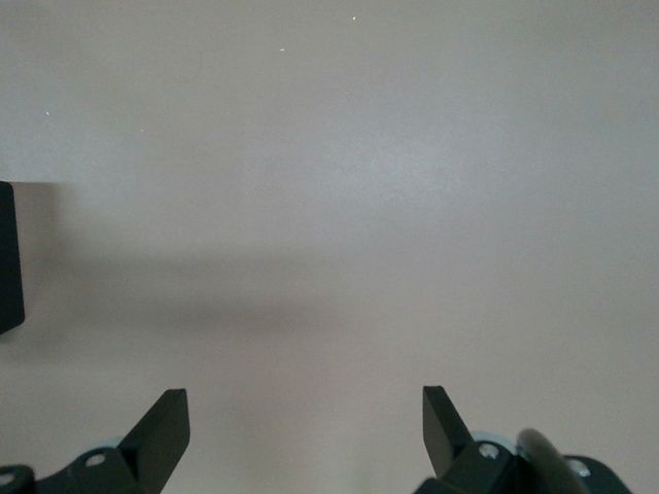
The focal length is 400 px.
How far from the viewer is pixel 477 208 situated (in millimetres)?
612

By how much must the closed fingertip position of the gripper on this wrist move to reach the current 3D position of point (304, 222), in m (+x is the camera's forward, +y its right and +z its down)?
(0.450, -0.032, -0.099)

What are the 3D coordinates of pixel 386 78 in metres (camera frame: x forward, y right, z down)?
(0.590, 0.081, -0.253)

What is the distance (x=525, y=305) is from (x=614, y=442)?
0.282 metres

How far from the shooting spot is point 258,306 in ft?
2.059

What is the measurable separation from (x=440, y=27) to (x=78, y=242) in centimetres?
63.9

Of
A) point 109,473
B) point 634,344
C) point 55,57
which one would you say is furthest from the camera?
point 634,344

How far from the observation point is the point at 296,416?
648 mm

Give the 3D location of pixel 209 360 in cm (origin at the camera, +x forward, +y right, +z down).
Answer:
(63.7, -19.7, 18.0)

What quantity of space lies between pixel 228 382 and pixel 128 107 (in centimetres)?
45.3

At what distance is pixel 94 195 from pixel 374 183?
1.412 feet

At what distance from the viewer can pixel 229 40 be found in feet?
1.915

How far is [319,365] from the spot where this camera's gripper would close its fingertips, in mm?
492

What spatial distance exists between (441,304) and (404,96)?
0.324 metres

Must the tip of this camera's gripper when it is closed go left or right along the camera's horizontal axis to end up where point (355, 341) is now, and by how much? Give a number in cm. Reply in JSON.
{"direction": "right", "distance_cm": 4.8}

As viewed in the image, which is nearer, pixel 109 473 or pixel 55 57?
pixel 109 473

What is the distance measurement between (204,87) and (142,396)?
49.8cm

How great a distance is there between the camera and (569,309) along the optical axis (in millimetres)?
629

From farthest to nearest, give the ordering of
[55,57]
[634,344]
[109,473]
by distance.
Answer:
[634,344] > [55,57] > [109,473]

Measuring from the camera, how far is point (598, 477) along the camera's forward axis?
0.299 ft

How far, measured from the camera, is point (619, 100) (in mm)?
593

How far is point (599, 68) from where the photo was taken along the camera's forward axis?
0.588 m

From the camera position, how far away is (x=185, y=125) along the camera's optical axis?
597mm

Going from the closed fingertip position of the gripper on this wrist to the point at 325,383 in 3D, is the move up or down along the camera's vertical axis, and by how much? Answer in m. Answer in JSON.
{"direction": "down", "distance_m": 0.158}

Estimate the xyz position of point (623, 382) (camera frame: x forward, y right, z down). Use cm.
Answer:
(64.2, 47.4, 21.8)

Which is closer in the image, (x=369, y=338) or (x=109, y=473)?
(x=109, y=473)

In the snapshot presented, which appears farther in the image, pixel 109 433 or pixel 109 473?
pixel 109 433
